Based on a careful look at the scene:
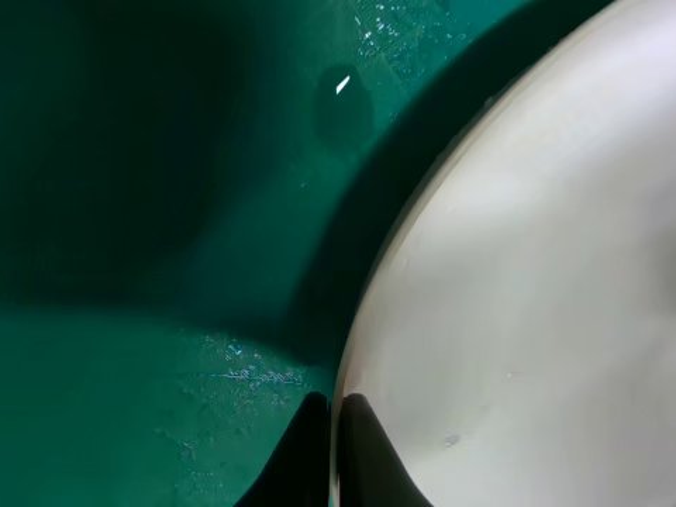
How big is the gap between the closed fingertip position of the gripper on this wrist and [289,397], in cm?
1.6

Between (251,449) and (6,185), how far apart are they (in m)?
0.077

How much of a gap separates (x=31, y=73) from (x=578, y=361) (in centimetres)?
13.4

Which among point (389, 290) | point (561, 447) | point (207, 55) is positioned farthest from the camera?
point (561, 447)

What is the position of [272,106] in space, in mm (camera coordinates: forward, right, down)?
(82, -12, -27)

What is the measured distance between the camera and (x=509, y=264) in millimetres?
102

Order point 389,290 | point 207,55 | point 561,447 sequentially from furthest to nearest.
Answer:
point 561,447 → point 389,290 → point 207,55

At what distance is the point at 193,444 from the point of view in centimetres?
10.7

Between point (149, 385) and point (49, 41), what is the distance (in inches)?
2.69

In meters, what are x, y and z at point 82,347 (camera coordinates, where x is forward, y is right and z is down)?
(0.093, -0.052, 0.019)

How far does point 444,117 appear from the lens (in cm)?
8.8

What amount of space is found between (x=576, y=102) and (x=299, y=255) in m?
0.063

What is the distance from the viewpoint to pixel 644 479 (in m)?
0.147

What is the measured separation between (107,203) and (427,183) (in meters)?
0.061

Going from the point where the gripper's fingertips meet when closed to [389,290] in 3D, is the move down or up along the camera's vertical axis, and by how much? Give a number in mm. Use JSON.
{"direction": "up", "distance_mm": 26}

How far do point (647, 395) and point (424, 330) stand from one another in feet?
0.256

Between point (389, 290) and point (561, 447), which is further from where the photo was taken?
point (561, 447)

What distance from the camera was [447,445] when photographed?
118 millimetres

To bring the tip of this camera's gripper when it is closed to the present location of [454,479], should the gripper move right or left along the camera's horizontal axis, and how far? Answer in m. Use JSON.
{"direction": "right", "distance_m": 0.033}

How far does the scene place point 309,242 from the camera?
0.307 ft

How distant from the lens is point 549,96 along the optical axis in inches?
3.49

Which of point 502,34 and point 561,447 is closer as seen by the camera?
point 502,34

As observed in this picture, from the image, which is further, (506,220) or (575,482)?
(575,482)

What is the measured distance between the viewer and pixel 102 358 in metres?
0.094

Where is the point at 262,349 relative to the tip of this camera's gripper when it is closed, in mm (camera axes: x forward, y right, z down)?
(6, -15, -13)

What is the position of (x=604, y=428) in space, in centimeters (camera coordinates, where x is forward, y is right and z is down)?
(13.2, 7.7, 5.1)

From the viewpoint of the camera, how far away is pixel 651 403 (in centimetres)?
13.2
